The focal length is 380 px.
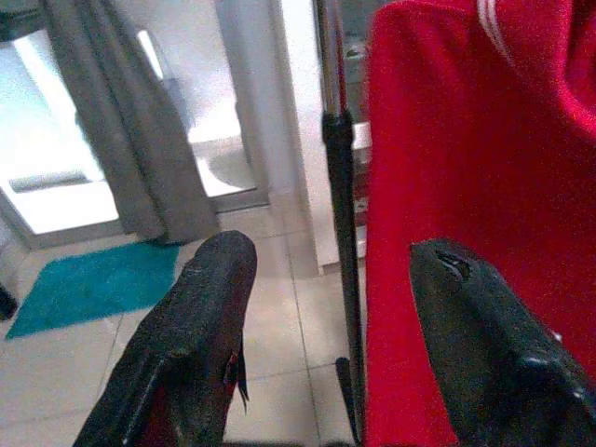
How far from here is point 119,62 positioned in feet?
2.989

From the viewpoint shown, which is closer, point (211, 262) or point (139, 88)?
point (211, 262)

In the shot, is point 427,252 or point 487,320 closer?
point 487,320

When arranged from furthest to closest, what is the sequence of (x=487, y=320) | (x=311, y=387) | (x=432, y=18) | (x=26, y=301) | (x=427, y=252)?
(x=26, y=301)
(x=311, y=387)
(x=432, y=18)
(x=427, y=252)
(x=487, y=320)

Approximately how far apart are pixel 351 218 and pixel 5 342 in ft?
3.920

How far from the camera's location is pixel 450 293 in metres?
0.078

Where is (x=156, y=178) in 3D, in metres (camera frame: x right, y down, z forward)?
(-0.424, -0.135, 1.109)

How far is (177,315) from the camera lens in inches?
2.63

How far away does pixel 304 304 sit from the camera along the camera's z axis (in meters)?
1.085

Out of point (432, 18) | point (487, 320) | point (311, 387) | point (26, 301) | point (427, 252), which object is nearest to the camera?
point (487, 320)

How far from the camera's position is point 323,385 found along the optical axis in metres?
0.905

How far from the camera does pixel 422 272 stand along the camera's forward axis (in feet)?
0.301

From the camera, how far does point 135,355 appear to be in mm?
61

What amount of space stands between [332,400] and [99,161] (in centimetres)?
88.6

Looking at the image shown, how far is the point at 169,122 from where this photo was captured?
40.98 inches

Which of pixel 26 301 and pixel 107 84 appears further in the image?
pixel 26 301

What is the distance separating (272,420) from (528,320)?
0.906m

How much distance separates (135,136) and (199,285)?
42.33 inches

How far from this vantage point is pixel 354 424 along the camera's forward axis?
0.819m

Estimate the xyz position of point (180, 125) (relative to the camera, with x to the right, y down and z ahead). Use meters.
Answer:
(-0.345, -0.283, 1.076)

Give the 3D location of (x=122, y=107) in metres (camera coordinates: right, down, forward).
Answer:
(-0.465, -0.304, 0.979)

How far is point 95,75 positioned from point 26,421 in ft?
2.782
